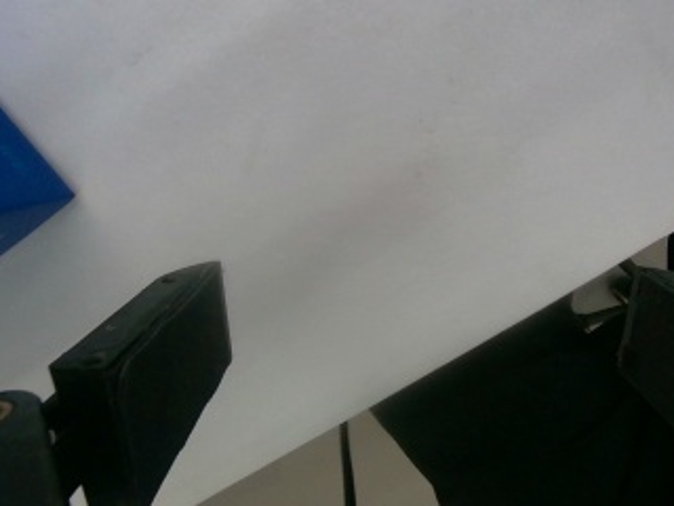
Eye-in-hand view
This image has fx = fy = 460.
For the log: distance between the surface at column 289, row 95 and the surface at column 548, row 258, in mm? 123 mm
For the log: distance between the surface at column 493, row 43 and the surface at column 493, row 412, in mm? 239 mm
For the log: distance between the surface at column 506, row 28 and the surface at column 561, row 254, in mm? 92 mm
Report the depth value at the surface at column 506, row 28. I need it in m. It's 0.163 m away.
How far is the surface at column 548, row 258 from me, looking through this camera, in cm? Around 18.5 cm.
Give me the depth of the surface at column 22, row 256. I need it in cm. Maybe 19.3 cm.
